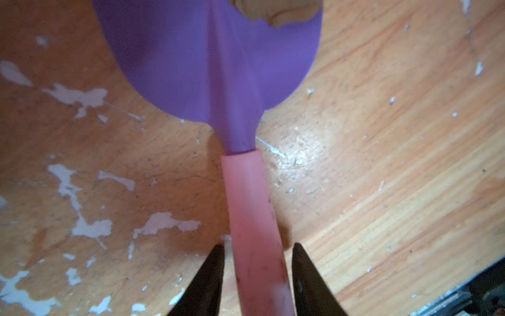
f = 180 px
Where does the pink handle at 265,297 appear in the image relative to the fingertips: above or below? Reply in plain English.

In the image, the pink handle at 265,297 is below the fingertips.

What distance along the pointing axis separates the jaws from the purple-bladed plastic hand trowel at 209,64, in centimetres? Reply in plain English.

The fingertips would come level with the purple-bladed plastic hand trowel at 209,64 after a forward move of 0.9 centimetres.

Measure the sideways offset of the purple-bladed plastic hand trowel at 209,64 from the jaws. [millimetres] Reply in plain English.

The left-right offset of the purple-bladed plastic hand trowel at 209,64 with respect to the end effector is 17 millimetres to the left.

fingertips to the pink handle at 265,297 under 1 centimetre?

No

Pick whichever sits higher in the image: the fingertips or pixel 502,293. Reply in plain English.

In the image, the fingertips appear higher than pixel 502,293.

